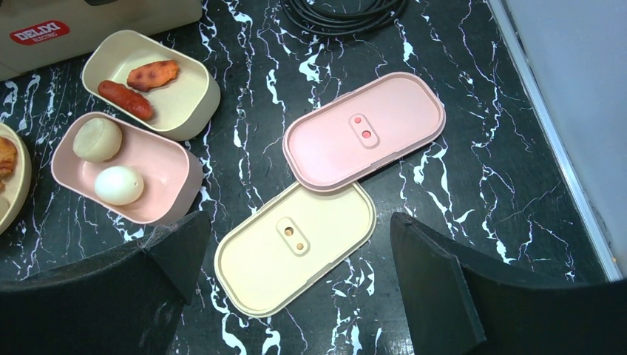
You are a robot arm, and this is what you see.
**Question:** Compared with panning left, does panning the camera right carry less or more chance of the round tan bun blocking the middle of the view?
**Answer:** Less.

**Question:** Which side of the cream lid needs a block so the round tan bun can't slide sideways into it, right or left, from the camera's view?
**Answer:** Left.

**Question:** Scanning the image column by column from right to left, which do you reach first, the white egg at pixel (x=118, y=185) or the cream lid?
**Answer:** The cream lid.

